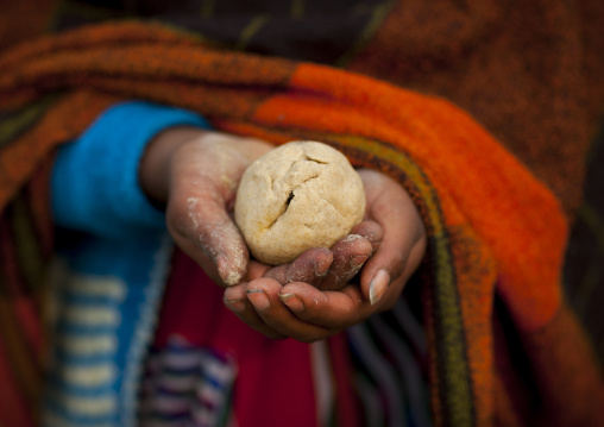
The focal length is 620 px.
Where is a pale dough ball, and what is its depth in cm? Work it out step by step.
Pixel: (297, 201)
Edge pixels: (241, 232), (353, 169)
Size in pixels = √((353 − 241)² + (232 − 169)²) = 129 px
Real size ≈ 7.4 cm
Distance from the camera = focal length × real size ÷ size in pixels = 620 × 7.4 ÷ 129 = 35.6 cm
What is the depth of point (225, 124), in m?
0.457
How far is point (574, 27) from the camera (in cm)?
49.1
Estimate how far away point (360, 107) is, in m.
0.423
